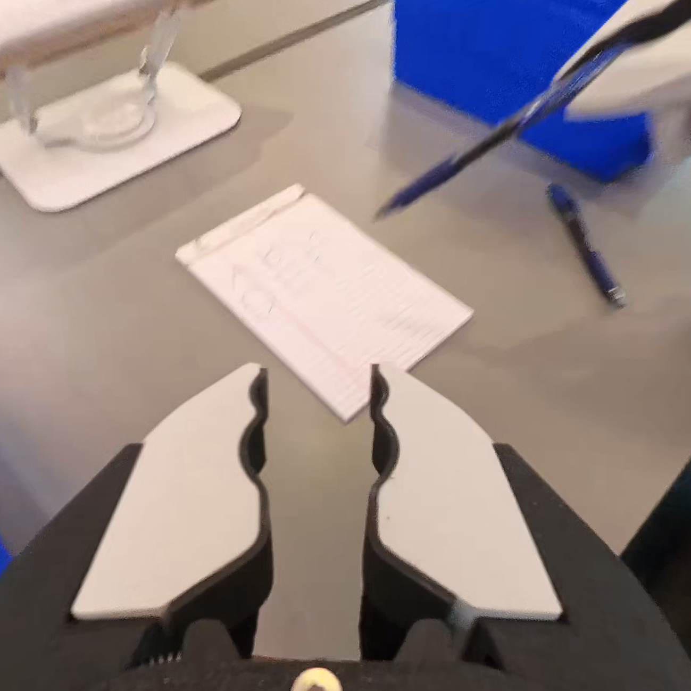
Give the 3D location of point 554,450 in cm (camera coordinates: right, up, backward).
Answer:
(12.9, -6.8, -26.7)

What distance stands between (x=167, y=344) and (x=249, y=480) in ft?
0.84

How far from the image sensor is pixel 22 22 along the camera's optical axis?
28.6 centimetres

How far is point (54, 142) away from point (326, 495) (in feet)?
1.47

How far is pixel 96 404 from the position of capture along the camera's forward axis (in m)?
0.28

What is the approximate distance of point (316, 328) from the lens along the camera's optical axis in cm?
31.7

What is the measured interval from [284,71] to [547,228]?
0.36 meters

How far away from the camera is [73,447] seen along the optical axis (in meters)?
0.26

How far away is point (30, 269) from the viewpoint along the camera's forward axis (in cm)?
34.9

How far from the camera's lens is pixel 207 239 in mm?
368

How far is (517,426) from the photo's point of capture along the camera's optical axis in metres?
0.28

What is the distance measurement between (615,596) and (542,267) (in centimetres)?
33.4

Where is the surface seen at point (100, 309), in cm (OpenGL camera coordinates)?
(-18.8, 2.5, -32.6)

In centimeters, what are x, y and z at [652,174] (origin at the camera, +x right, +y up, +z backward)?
(27.9, 15.0, -43.2)

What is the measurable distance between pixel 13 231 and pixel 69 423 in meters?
0.21

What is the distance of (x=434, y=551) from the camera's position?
0.07m

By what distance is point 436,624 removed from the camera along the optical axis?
55 mm
